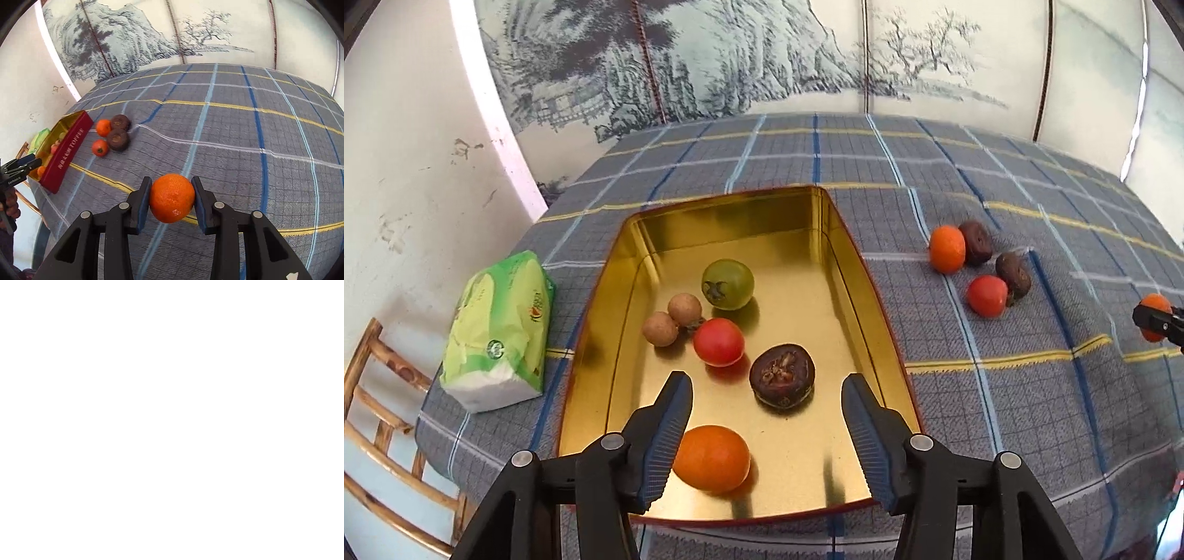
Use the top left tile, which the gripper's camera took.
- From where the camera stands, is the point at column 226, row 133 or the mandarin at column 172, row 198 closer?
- The mandarin at column 172, row 198
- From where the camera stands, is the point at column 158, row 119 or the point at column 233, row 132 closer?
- The point at column 233, row 132
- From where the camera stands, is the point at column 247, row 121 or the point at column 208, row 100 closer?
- The point at column 247, row 121
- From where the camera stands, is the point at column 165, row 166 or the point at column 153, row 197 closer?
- The point at column 153, row 197
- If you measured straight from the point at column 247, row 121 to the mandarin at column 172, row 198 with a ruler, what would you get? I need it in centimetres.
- 19.8 cm
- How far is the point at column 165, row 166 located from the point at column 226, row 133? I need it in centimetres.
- 10.9 cm
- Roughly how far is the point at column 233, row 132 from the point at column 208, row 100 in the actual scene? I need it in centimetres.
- 11.0 cm
